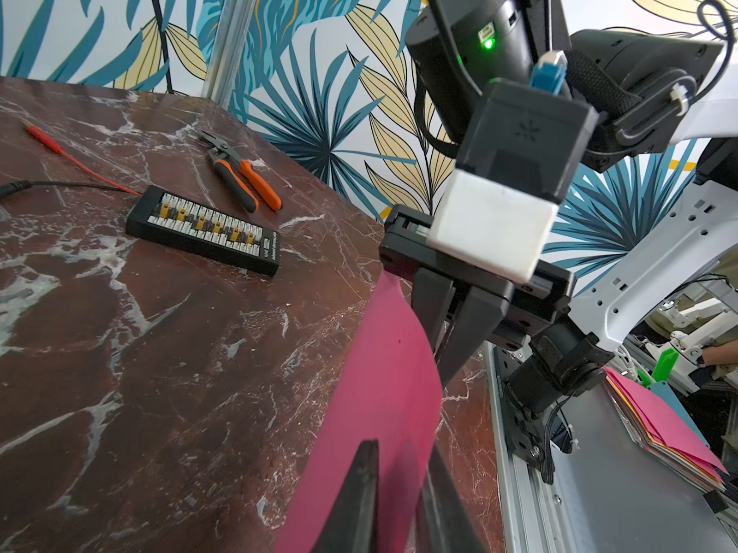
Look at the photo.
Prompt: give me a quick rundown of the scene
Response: A robot gripper is holding a pink sheet over a dark reddish-brown marbled table, with the tips of another gripper at the bottom edge. A hand tool and a black strip with rows of yellow connectors sit on the table. Behind is a wall with a blue and yellow leaf pattern, and a stack of colored sheets is off to the right.

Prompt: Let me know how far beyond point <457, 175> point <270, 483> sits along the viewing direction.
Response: My estimate is 14.4 cm.

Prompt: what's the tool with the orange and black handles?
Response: It's a pair of pliers or cutters, lying on the marbled tabletop.

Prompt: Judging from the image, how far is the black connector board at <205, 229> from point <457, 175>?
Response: Roughly 33.9 cm.

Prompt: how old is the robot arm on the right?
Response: Can't tell its age from the photo.

